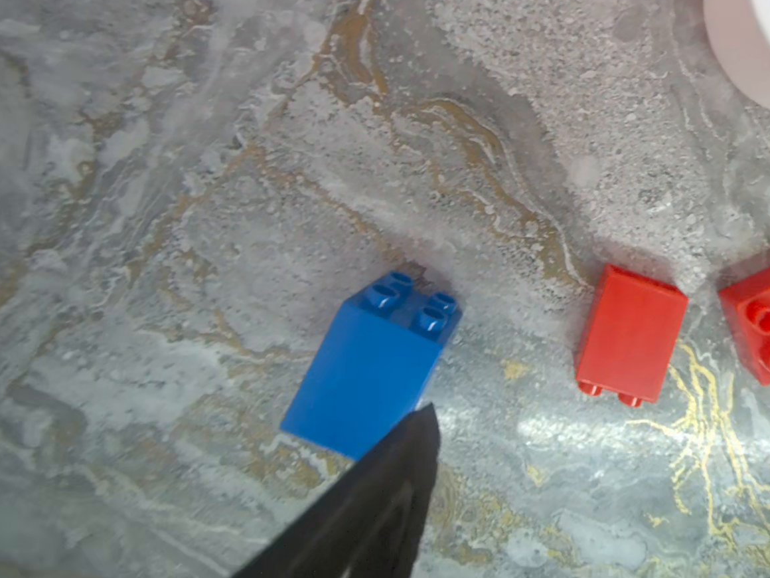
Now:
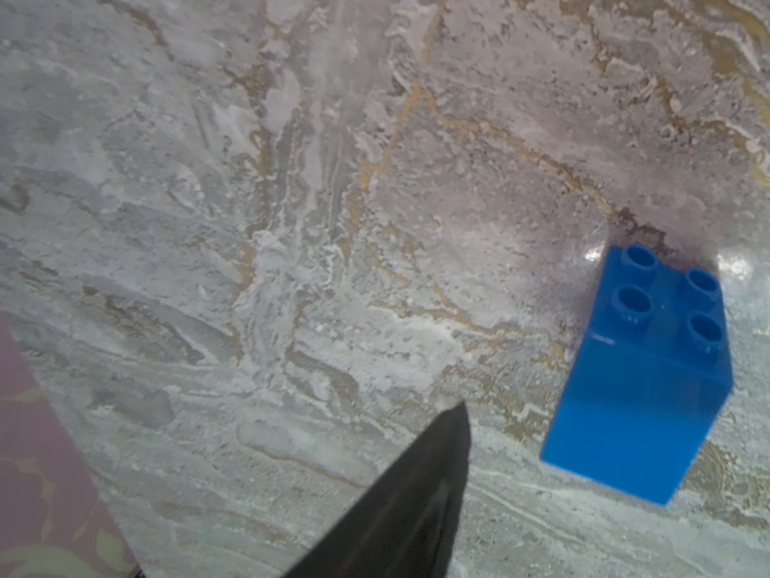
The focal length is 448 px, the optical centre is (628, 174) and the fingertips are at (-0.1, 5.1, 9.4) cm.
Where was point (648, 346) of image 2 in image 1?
[388, 319]
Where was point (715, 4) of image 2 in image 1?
[470, 123]
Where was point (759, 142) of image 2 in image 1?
[493, 208]
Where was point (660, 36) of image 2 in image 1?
[435, 135]
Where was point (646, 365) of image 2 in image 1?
[383, 332]
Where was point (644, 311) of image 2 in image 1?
[389, 296]
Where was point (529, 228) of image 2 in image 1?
[318, 260]
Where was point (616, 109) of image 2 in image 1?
[401, 177]
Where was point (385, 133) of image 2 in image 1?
[214, 175]
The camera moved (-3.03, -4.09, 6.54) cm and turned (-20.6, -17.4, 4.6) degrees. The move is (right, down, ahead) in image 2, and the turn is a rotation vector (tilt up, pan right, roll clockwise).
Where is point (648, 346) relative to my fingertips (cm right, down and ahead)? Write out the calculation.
Same point in image 1: (388, 319)
Lens distortion: small
Without the rotation = (388, 319) rotated by (20.6, 17.4, -4.6) degrees = (555, 157)
Parallax in y = 157 - 346 = -189 px
Pixels from centre = 157 - 174 = -17 px
Depth = (focal length * move down - pixels from centre * move ahead) / parallax = (448 * (-4.09) - (-17) * 6.54) / (-189) = (-1832.32 - (-111.18)) / (-189) = -1721.14 / (-189) = 9.1 cm
Right of the camera ≈ 0.4 cm
Down from the camera ≈ 3.3 cm
Offset = (right, down, depth) - fingertips = (0.4, 3.3, 9.1) - (-0.1, 5.1, 9.4) = (0.5, -1.8, -0.3) cm
Between the fingers? maybe
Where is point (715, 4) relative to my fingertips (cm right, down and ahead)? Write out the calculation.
Same point in image 1: (470, 123)
Lens distortion: small
Without the rotation = (470, 123) rotated by (20.6, 17.4, -4.6) degrees = (594, -38)
Parallax in x = 594 - 715 = -121 px
Pixels from centre = 594 - 628 = -34 px
Depth = (focal length * move right - pixels from centre * move ahead) / parallax = (448 * (-3.03) - (-34) * 6.54) / (-121) = (-1357.44 - (-222.36)) / (-121) = -1135.08 / (-121) = 9.4 cm
Right of the camera ≈ 1.8 cm
Down from the camera ≈ -3.3 cm
Offset = (right, down, depth) - fingertips = (1.8, -3.3, 9.4) - (-0.1, 5.1, 9.4) = (1.9, -8.4, 0.0) cm
Between the fingers? no
